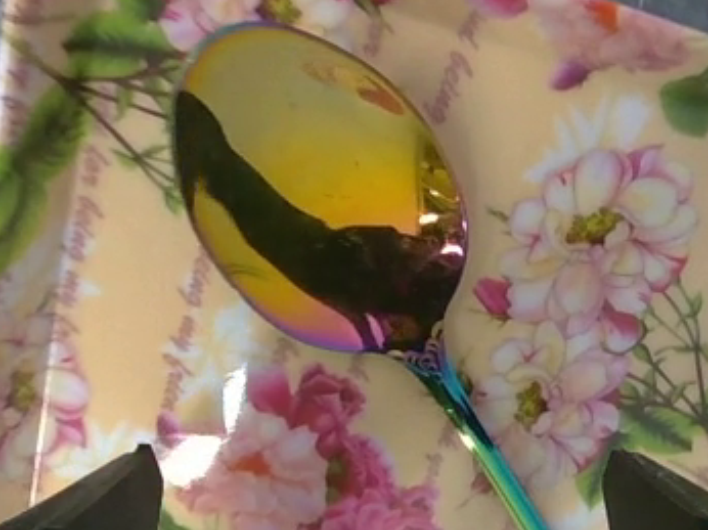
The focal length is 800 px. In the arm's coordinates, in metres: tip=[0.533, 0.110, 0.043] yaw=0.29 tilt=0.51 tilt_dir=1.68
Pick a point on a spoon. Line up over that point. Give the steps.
Spoon: pixel (324, 203)
Where the gripper would land: (372, 431)
Gap right in the image ≈ -0.009 m
Gap up in the image ≈ 0.051 m
Image right, in the arm's axes = (cos(yaw), sin(yaw)) = (cos(0.29), sin(0.29)) = (0.958, 0.286)
Image up, in the arm's axes = (-sin(yaw), cos(yaw)) = (-0.286, 0.958)
Move = gap right × image right + gap up × image up = -0.009 × (0.958, 0.286) + 0.051 × (-0.286, 0.958) = (-0.023, 0.046) m
Target = tip + move = (0.533, 0.110) + (-0.023, 0.046) = (0.510, 0.156) m
Distance to move = √((-0.023)² + 0.046²) = 0.051 m
Already lined up (within 0.02 m)? 0.051 ≥ 0.02, so no
